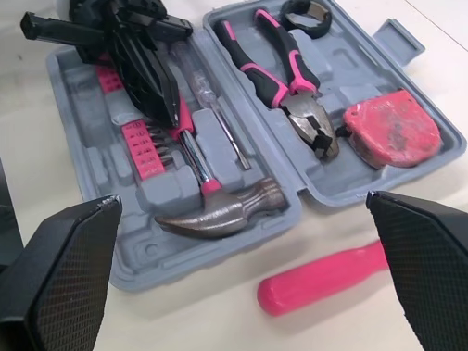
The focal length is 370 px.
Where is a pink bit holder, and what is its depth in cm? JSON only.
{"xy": [142, 147], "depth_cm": 23.8}
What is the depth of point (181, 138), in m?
0.244
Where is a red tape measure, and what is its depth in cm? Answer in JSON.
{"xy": [392, 130], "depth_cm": 24.6}
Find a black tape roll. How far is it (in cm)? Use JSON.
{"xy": [309, 16], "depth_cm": 32.7}
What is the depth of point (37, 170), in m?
0.249
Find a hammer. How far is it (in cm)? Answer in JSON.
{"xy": [217, 210], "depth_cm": 21.4}
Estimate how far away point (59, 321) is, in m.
0.062
